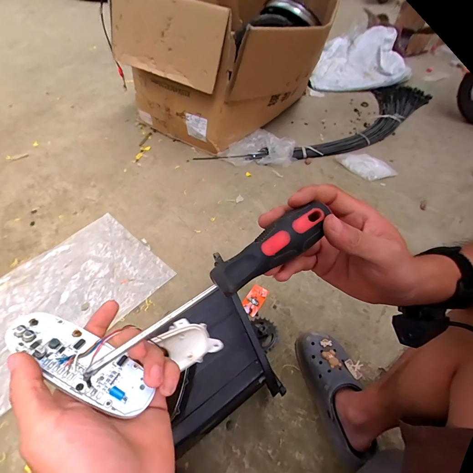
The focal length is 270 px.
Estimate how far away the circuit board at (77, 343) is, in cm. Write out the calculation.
Edges: (13, 322), (147, 407)
Real size ≈ 11.7 cm
Size in pixels = √((147 − 13)² + (407 − 322)²) = 159 px
Distance = focal length × real size ÷ size in pixels = 270 × 11.7 ÷ 159 = 19.9 cm
